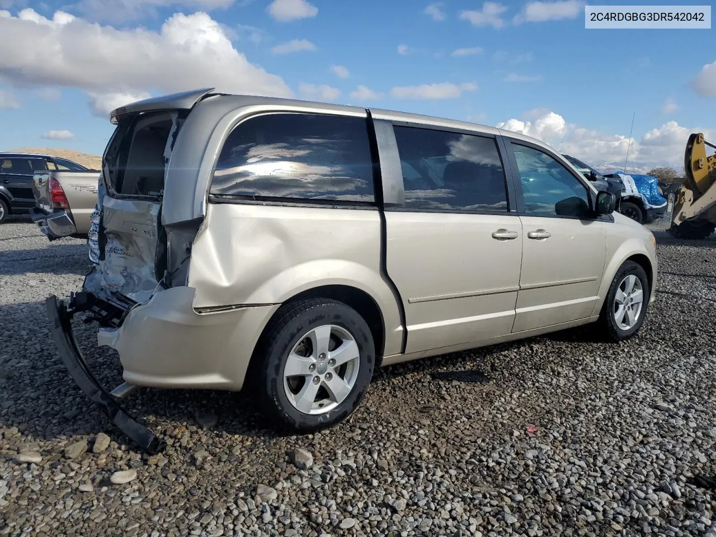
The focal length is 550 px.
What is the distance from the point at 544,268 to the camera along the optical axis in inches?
164

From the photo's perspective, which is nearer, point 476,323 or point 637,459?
point 637,459

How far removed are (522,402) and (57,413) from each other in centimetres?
292

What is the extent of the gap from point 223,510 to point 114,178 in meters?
2.38

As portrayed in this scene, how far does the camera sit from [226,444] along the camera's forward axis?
3.04 metres

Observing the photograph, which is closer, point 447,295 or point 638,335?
point 447,295

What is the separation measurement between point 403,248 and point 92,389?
192cm

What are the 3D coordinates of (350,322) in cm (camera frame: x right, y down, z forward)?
(-4, 31, 317)

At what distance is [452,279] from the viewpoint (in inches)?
142

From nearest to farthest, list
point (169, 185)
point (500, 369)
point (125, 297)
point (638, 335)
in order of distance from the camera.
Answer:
point (169, 185) → point (125, 297) → point (500, 369) → point (638, 335)

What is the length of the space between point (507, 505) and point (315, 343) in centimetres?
126

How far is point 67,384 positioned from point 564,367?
363cm

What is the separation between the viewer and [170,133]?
3055 mm

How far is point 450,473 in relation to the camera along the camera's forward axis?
2.80 m

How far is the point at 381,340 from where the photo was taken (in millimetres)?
3441

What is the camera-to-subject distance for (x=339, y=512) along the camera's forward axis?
248cm

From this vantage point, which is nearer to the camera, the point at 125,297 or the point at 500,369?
the point at 125,297

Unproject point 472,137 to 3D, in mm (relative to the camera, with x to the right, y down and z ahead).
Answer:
(820, -931, 3949)

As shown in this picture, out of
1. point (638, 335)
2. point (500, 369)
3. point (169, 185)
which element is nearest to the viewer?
point (169, 185)

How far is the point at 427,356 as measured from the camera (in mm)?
3707

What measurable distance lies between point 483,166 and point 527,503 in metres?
2.28

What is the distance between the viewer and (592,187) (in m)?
4.62

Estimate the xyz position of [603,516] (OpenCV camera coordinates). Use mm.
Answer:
(1104, 1114, 2486)
